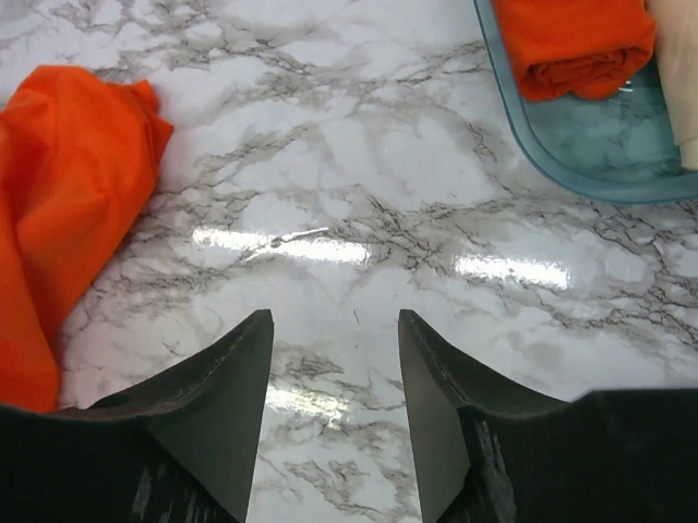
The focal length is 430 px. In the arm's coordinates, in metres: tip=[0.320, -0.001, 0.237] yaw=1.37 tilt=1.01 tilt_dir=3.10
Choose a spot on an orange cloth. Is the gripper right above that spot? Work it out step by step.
Orange cloth: pixel (83, 141)
Going straight down, the gripper lands at: (408, 317)
Offset right in the image ≈ -0.297 m
Offset up in the image ≈ 0.168 m
Image right, in the arm's axes = (cos(yaw), sin(yaw)) = (cos(1.37), sin(1.37)) = (0.199, 0.980)
Image up, in the arm's axes = (-sin(yaw), cos(yaw)) = (-0.980, 0.199)
Move = offset right × image right + offset up × image up = -0.297 × (0.199, 0.980) + 0.168 × (-0.980, 0.199) = (-0.224, -0.258) m
New position = tip + move = (0.320, -0.001) + (-0.224, -0.258) = (0.096, -0.259) m
Length of the move = √((-0.224)² + (-0.258)²) = 0.342 m
Lined up (within 0.02 m)? 0.342 ≥ 0.02, so no
